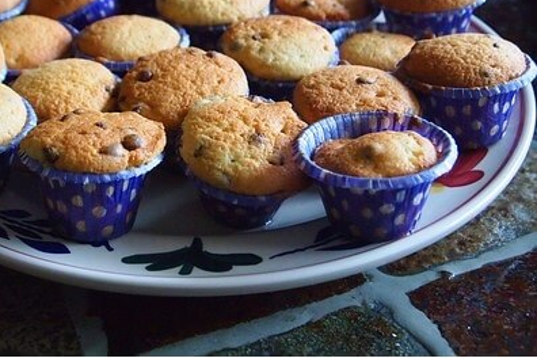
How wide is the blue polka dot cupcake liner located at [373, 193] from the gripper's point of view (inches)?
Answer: Approximately 2.3 in.
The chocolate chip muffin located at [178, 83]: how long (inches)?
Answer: Approximately 2.4 in.
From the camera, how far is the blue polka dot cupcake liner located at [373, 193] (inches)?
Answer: Approximately 22.3 in.
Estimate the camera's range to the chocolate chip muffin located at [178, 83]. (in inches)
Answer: Approximately 25.5 in.
